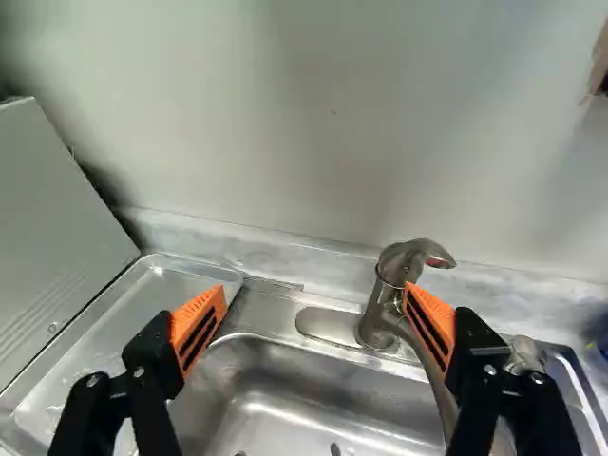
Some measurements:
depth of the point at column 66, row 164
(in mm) 321 millimeters
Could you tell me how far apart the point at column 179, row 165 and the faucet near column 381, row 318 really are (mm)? 392 millimeters
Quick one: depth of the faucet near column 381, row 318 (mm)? 278 millimeters
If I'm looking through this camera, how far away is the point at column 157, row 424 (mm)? 84 millimeters
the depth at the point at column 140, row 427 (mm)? 83 millimeters
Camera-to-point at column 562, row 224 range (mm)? 287 millimeters
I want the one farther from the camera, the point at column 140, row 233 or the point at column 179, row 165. the point at column 140, row 233
